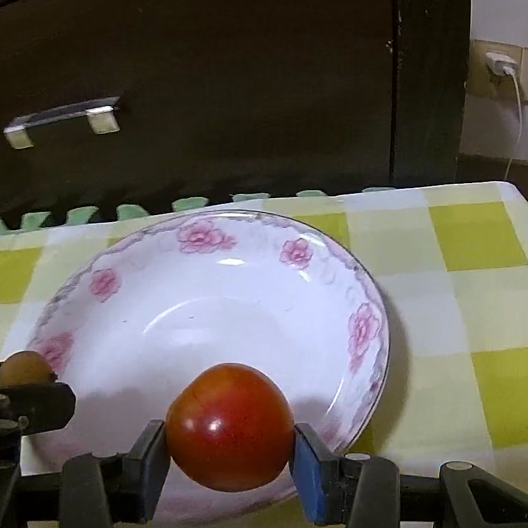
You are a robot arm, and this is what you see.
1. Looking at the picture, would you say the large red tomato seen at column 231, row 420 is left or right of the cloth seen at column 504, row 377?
Left.
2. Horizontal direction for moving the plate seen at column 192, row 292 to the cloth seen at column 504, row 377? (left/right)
Right.
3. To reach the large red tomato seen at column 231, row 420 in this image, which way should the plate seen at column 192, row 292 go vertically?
Down.
